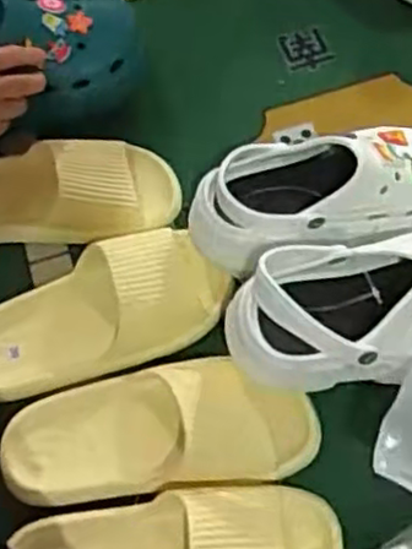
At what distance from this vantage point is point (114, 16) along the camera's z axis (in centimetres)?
77.2

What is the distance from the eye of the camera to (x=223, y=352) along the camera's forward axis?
2.339ft

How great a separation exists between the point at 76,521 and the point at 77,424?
0.07 meters

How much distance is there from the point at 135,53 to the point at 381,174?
0.896 feet

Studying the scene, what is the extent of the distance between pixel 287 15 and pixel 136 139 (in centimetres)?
24.4

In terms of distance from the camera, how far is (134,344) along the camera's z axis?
2.299 feet

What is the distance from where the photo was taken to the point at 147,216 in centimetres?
75.1

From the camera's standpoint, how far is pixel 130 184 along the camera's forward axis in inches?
29.65

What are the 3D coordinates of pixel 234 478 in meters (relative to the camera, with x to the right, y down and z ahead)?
(0.021, 0.154, 0.661)

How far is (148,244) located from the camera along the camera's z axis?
0.73m

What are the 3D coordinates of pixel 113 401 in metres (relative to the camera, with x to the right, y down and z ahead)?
(-0.077, 0.101, 0.685)

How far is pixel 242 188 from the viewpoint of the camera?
2.320 feet

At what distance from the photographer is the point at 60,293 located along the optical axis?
708 mm

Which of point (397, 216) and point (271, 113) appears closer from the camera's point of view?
point (397, 216)

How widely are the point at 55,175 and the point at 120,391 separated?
20.1cm

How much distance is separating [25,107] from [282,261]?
0.900 ft

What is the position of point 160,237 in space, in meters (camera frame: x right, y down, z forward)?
(-0.042, -0.035, 0.739)

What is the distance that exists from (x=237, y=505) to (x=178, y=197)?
0.28 metres

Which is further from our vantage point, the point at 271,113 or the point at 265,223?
the point at 271,113

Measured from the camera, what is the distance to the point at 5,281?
29.40 inches
